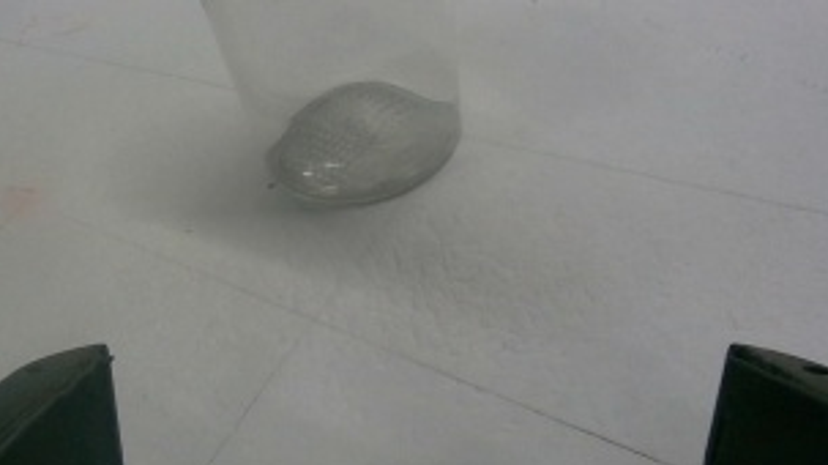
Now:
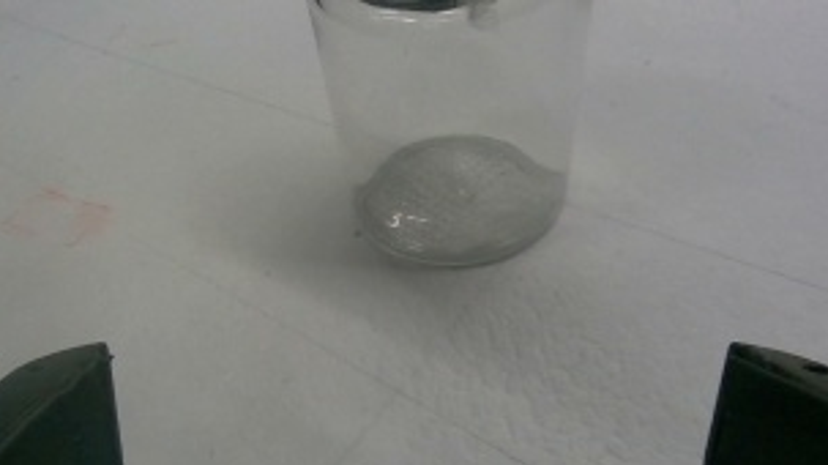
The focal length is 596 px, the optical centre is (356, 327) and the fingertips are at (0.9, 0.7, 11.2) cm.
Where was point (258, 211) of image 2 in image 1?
[176, 176]
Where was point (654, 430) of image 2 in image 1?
[544, 323]
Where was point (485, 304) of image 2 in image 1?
[390, 234]
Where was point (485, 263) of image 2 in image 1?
[389, 197]
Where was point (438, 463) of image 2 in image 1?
[353, 376]
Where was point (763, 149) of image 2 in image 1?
[637, 67]
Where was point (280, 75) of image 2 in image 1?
[189, 48]
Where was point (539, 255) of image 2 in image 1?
[439, 184]
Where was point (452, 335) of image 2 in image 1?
[361, 264]
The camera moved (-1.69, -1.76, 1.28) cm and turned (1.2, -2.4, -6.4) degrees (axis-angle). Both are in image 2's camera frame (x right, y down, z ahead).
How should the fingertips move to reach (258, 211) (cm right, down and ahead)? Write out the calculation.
Same point in image 1: (176, 176)
Lens distortion: small
Without the rotation = (176, 176) rotated by (-1.2, 2.4, 6.4) degrees = (221, 173)
Disparity in y = 173 - 211 = -38 px
Pixels from centre = 173 - 327 = -154 px
Depth = (focal length · move down - pixels from centre · move ahead) / disparity = (596 · (-1.76) - (-154) · 1.28) / (-38) = (-1048.96 - (-197.12)) / (-38) = -851.84 / (-38) = 22.4 cm
Right of the camera = (x - centre x) · depth / focal length = (258 - 356) · 22.4 / 596 = -3.7 cm
Down from the camera = (y - centre y) · depth / focal length = (211 - 327) · 22.4 / 596 = -4.4 cm
Offset = (right, down, depth) - fingertips = (-3.7, -4.4, 22.4) - (0.9, 0.7, 11.2) = (-4.6, -5.1, 11.2) cm
Would closing now pinch that exact spot? no
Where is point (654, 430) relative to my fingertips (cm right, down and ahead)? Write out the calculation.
Same point in image 1: (544, 323)
Lens distortion: small
Without the rotation = (544, 323) rotated by (-1.2, 2.4, 6.4) degrees = (570, 358)
Disparity in x = 570 - 654 = -84 px
Pixels from centre = 570 - 356 = 214 px
Depth = (focal length · move right - pixels from centre · move ahead) / disparity = (596 · (-1.69) - 214 · 1.28) / (-84) = (-1007.24 - 273.92) / (-84) = -1281.16 / (-84) = 15.3 cm
Right of the camera = (x - centre x) · depth / focal length = (654 - 356) · 15.3 / 596 = 7.7 cm
Down from the camera = (y - centre y) · depth / focal length = (430 - 327) · 15.3 / 596 = 2.6 cm
Offset = (right, down, depth) - fingertips = (7.7, 2.6, 15.3) - (0.9, 0.7, 11.2) = (6.8, 1.9, 4.1) cm
Would closing now pinch that exact spot? no
